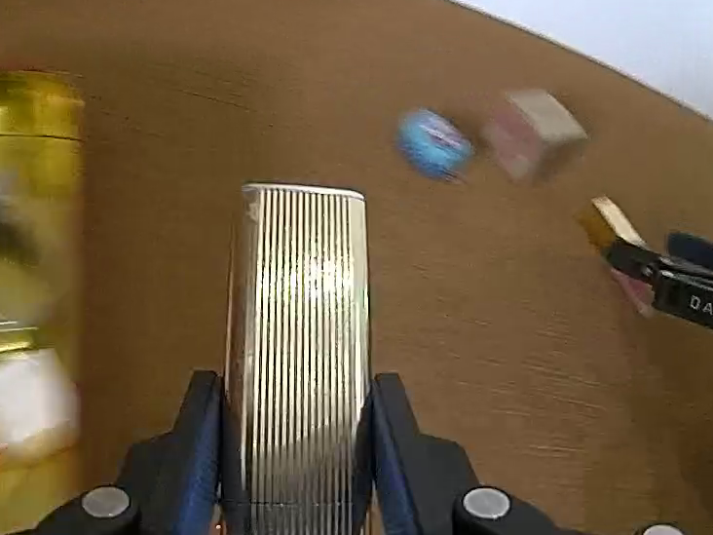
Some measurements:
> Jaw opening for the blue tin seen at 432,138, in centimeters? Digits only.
4.9
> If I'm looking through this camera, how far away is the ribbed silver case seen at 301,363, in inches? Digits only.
4.3
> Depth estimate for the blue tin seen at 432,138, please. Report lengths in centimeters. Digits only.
35.3
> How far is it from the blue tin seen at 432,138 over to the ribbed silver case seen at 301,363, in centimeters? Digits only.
26.8
